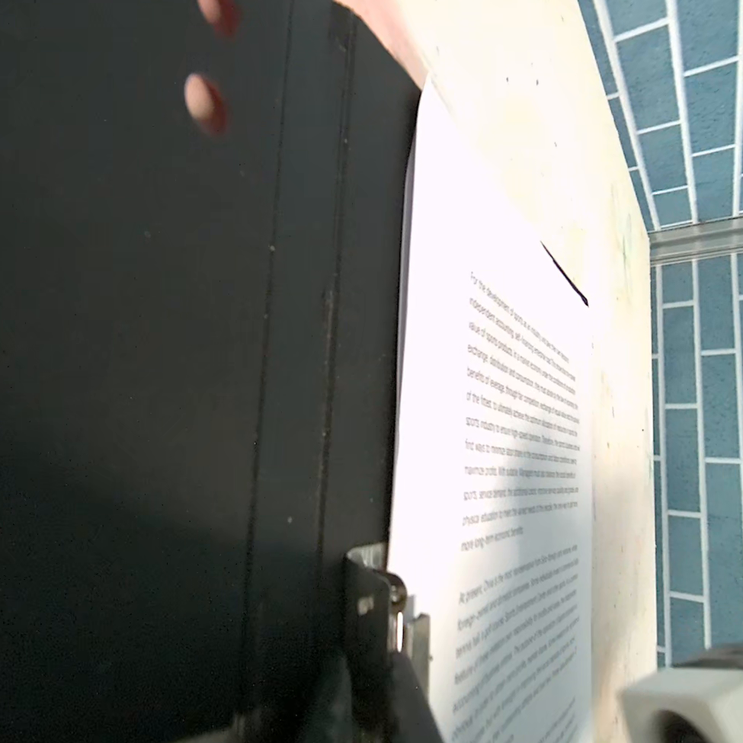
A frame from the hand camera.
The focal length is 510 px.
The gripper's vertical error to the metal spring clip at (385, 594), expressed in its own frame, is 1.5 centimetres up.
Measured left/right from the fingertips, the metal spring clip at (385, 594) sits 0.5 centimetres right.
